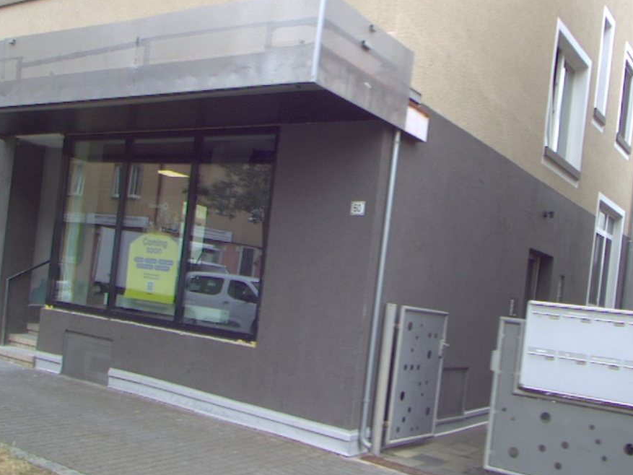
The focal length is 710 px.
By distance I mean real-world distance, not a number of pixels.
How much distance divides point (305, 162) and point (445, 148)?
62.2 inches

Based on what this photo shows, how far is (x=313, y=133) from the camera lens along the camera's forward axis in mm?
7082

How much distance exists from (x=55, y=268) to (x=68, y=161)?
4.44ft

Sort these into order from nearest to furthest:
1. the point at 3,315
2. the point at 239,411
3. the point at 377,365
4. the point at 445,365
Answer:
1. the point at 377,365
2. the point at 239,411
3. the point at 445,365
4. the point at 3,315

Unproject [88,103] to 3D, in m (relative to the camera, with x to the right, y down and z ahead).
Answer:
(-2.25, -1.26, 7.31)

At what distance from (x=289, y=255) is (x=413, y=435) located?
7.02 feet

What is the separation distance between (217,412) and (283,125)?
292 cm

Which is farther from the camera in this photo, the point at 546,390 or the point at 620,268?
the point at 620,268

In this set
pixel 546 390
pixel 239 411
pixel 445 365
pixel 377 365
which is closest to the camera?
pixel 546 390

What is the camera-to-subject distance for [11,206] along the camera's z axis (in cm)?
1011

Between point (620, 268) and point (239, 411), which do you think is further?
point (620, 268)

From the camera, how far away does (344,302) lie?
6.62 metres

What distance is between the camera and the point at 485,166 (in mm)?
8438

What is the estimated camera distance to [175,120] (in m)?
7.78

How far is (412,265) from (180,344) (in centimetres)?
268

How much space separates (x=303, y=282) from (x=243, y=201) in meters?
5.30

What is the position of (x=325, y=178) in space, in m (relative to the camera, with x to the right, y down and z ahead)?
(0.09, -0.54, 6.92)

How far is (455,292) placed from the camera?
8.01m

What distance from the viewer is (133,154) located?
8.85 m

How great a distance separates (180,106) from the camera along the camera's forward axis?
7.15m

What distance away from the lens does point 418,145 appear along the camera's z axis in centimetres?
713

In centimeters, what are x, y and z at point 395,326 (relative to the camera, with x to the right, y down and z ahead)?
(76, 82, 674)

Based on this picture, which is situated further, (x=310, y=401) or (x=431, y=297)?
(x=431, y=297)
